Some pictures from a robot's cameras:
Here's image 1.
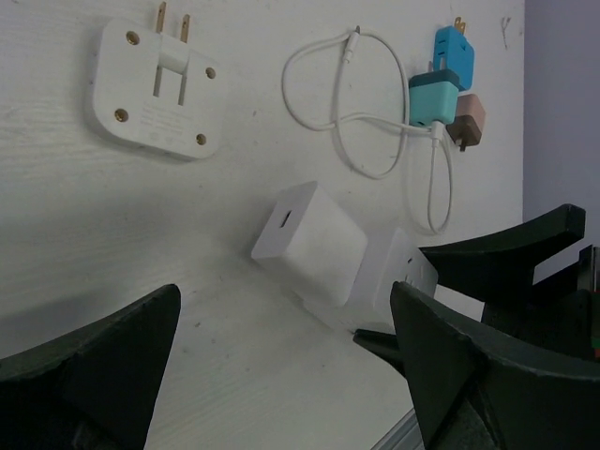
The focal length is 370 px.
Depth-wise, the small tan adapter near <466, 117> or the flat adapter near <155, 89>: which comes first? flat adapter
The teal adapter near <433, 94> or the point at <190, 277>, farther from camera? teal adapter near <433, 94>
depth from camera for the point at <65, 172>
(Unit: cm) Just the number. 16.3
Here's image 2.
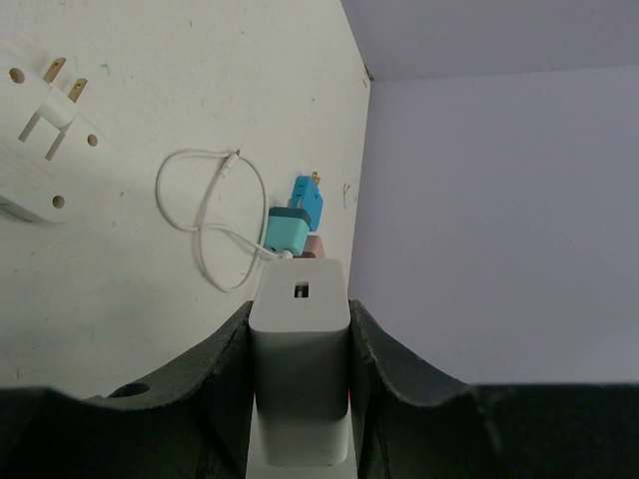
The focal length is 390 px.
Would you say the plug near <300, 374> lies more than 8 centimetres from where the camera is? yep
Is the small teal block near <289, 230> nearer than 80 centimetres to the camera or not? yep
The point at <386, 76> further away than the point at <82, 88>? yep
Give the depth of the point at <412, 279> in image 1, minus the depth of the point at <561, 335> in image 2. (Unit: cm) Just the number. -45.2
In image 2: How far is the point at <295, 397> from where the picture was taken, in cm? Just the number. 12.4
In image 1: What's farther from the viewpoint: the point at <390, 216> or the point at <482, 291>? point at <390, 216>
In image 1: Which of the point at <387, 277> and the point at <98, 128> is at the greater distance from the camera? point at <387, 277>
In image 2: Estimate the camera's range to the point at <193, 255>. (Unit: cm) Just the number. 29.9
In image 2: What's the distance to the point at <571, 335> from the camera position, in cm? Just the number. 68.1
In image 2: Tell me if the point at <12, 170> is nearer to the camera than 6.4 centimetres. nope
